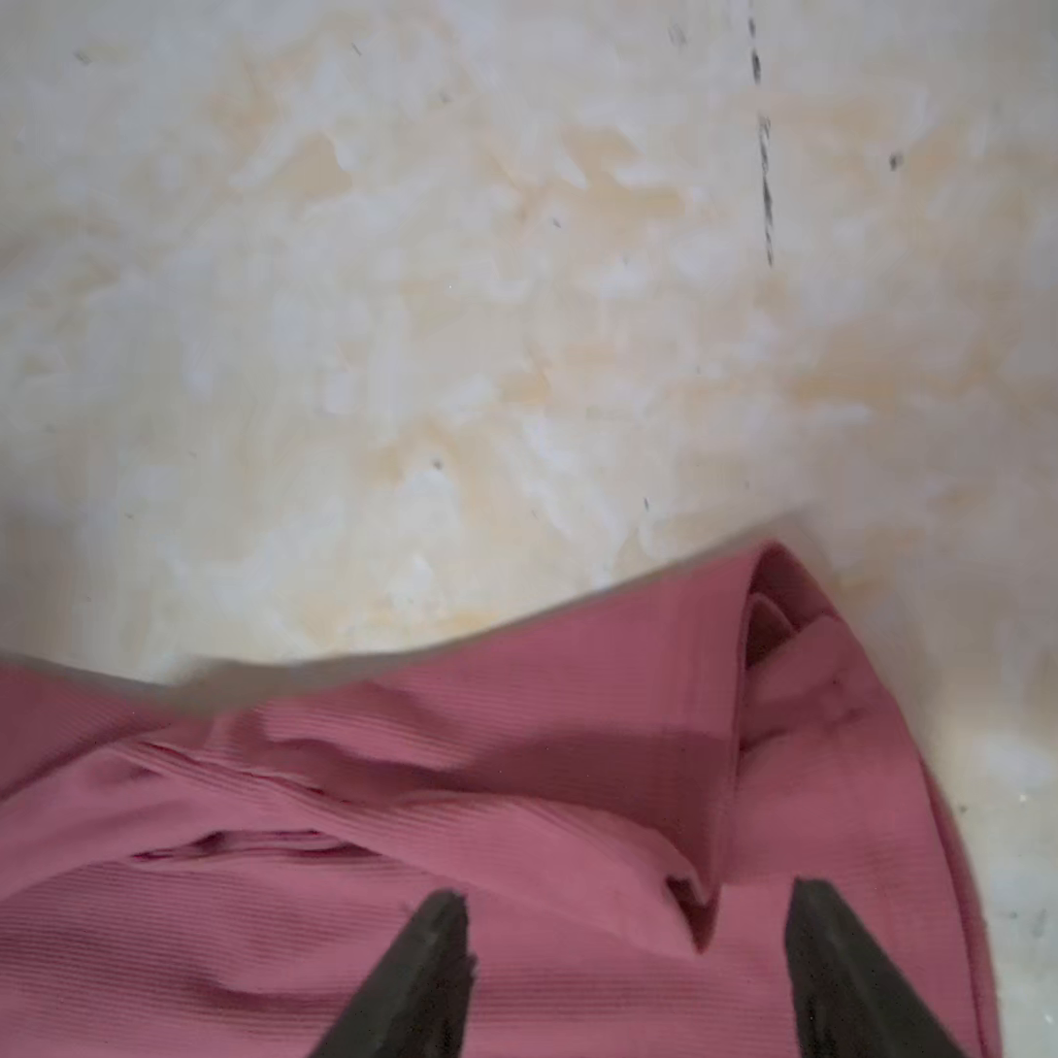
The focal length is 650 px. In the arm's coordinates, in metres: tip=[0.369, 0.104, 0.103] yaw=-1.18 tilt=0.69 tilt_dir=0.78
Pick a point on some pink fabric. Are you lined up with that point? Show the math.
Pink fabric: pixel (120, 900)
Where the gripper would land if it went straight down: (696, 844)
Offset right in the image: about -0.208 m
Offset up in the image: about -0.035 m
Image right, in the arm's axes = (cos(yaw), sin(yaw)) = (cos(-1.18), sin(-1.18)) = (0.381, -0.925)
Image up, in the arm's axes = (-sin(yaw), cos(yaw)) = (0.925, 0.381)
Move = offset right * image right + offset up * image up = -0.208 * (0.381, -0.925) + (-0.035) * (0.925, 0.381) = (-0.112, 0.179) m
Target = tip + move = (0.369, 0.104) + (-0.112, 0.179) = (0.257, 0.283) m
Length of the move = sqrt((-0.112)^2 + 0.179^2) = 0.211 m
Lined up (within 0.02 m)? 0.211 >= 0.02, so no
